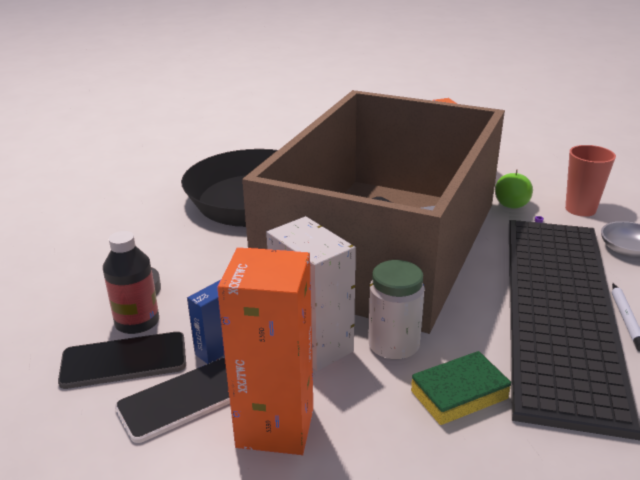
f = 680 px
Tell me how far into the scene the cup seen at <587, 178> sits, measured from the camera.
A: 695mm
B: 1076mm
B
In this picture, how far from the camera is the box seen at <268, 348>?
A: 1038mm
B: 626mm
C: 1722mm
B
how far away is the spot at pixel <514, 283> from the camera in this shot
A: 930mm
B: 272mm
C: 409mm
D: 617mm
A
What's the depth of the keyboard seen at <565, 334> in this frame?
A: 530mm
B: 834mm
B
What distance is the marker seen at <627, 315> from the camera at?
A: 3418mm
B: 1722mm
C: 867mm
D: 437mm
C
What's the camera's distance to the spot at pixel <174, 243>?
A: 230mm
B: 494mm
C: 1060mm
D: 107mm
C
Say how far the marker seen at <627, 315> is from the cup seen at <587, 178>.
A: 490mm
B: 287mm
B
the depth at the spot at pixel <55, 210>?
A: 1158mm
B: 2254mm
A
